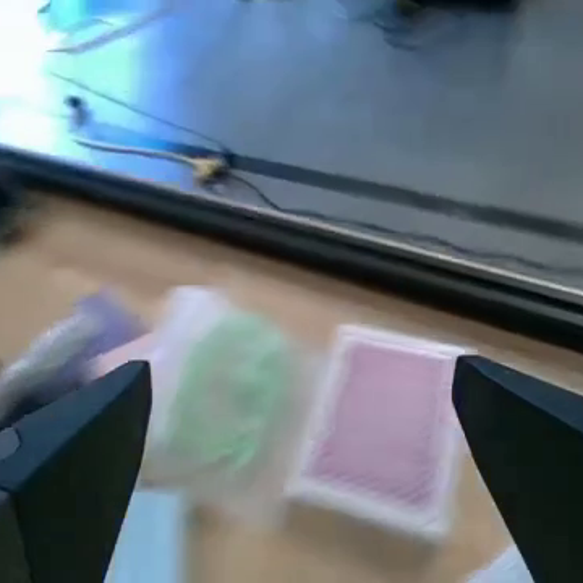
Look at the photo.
Question: From this photo, how wide is the pink card box @ (378, 425)?
1. 0.219 metres 2. 0.120 metres 3. 0.066 metres 4. 0.036 metres
Answer: 3

Question: Which is further off, the green packet @ (232, 389) or the pink card box @ (378, 425)?
1. the pink card box 2. the green packet
Answer: 2

Question: How far off is the pink card box @ (378, 425) from the green packet @ (232, 389)?
1. 0.080 metres 2. 0.175 metres
Answer: 1

